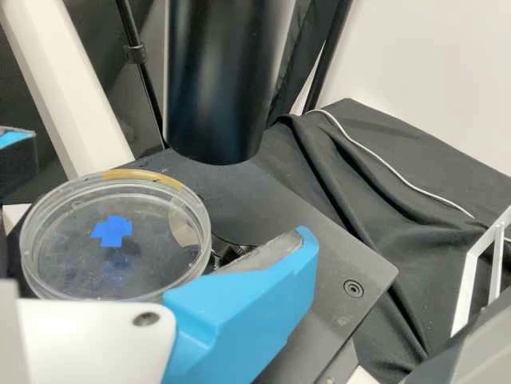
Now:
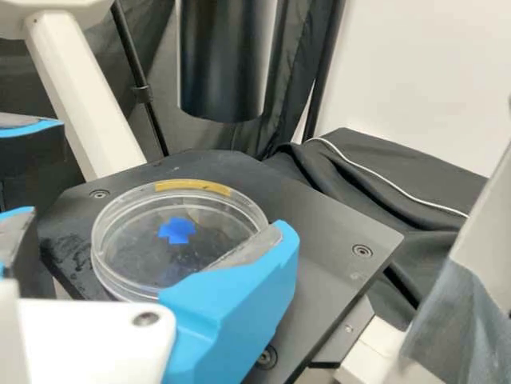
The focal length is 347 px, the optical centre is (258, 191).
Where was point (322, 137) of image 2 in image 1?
[325, 108]
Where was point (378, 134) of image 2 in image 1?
[383, 109]
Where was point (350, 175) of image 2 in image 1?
[349, 156]
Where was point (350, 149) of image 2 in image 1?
[352, 124]
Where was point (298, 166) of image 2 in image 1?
[297, 142]
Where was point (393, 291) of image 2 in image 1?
hidden
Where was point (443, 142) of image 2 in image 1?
[450, 124]
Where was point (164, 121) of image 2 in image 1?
[159, 76]
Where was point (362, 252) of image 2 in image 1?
[353, 290]
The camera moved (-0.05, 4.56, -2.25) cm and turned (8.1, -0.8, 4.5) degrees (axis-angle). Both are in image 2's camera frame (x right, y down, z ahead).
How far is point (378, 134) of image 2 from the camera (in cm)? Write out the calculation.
In image 1: (383, 109)
Lens distortion: small
With the camera's turn undone = (383, 109) rotated by (-8.1, 0.8, -4.5) degrees = (381, 150)
Disparity in y = 150 - 134 = 16 px
Pixels from centre = 150 - 191 = -41 px
Depth = (focal length * move down - pixels from centre * move ahead) / disparity = (347 * 4.56 - (-41) * (-2.25)) / 16 = (1582.32 - 92.25) / 16 = 1490.07 / 16 = 93.1 cm
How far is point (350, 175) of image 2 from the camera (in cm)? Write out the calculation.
In image 1: (349, 156)
Lens distortion: small
With the camera's turn undone = (349, 156) rotated by (-8.1, 0.8, -4.5) degrees = (353, 198)
Disparity in y = 198 - 175 = 23 px
Pixels from centre = 198 - 191 = 7 px
Depth = (focal length * move down - pixels from centre * move ahead) / disparity = (347 * 4.56 - 7 * (-2.25)) / 23 = (1582.32 - (-15.75)) / 23 = 1598.07 / 23 = 69.5 cm
